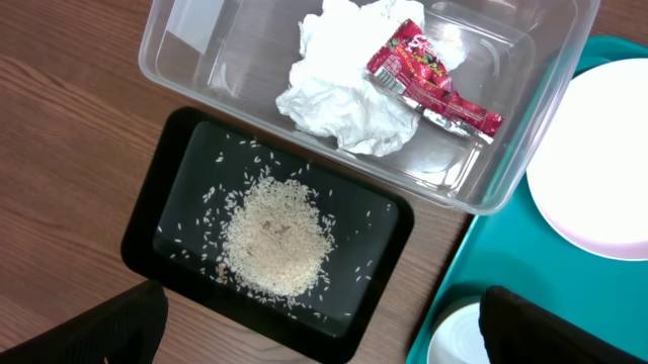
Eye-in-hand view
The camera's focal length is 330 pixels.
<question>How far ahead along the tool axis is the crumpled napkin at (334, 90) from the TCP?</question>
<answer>approx. 10.5 in</answer>
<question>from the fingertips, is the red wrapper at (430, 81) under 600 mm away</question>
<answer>yes</answer>
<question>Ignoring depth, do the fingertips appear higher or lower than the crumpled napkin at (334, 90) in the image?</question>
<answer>lower</answer>
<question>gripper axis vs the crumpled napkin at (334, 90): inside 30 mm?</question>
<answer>yes</answer>
